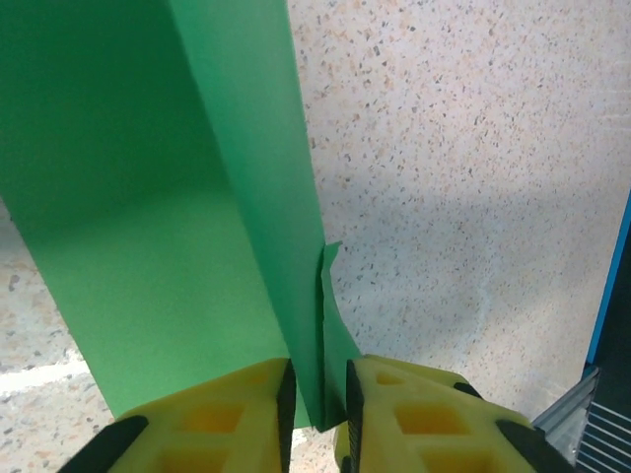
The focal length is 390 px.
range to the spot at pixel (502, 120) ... 26 cm.
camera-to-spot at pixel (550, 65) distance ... 29 cm.
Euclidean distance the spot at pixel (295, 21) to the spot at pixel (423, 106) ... 9 cm.
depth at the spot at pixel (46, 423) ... 13 cm.
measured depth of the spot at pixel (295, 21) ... 15 cm.
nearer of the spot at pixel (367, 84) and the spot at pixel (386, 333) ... The spot at pixel (367, 84).
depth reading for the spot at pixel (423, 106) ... 21 cm.
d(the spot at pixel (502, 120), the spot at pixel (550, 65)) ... 7 cm.
